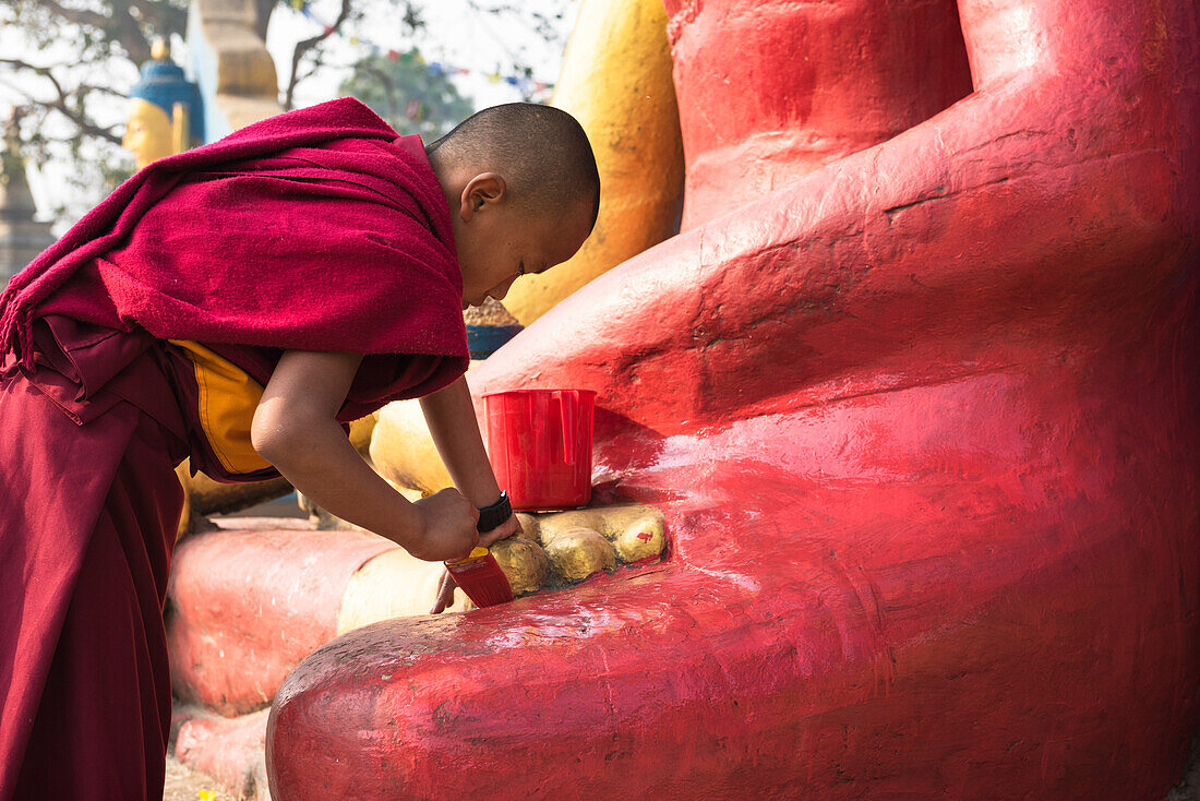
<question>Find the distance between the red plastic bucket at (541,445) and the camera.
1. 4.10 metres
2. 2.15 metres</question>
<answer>2.</answer>
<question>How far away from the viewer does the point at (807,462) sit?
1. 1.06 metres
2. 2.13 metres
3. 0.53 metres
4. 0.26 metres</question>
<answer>2.</answer>
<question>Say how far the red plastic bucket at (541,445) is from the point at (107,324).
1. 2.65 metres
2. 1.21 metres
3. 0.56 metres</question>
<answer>3.</answer>
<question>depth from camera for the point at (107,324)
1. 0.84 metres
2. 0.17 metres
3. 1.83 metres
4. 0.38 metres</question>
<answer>3.</answer>
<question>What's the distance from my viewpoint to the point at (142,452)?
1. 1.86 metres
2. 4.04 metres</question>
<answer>1.</answer>
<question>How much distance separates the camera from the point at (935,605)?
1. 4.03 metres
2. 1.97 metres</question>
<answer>2.</answer>
